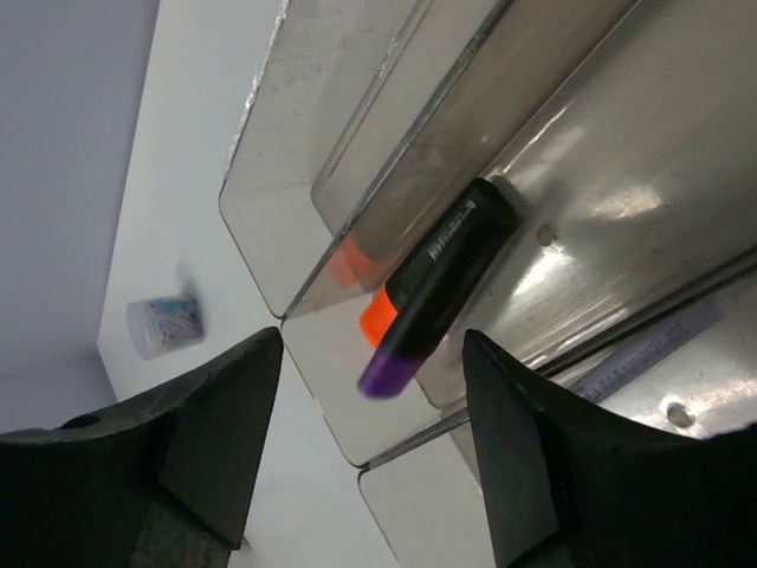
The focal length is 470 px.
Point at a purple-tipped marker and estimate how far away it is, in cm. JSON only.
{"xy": [444, 285], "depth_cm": 20.2}
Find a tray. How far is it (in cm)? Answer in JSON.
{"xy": [296, 153], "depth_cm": 24.6}
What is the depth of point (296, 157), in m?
0.249
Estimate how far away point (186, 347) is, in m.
0.518
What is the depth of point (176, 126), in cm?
40.8
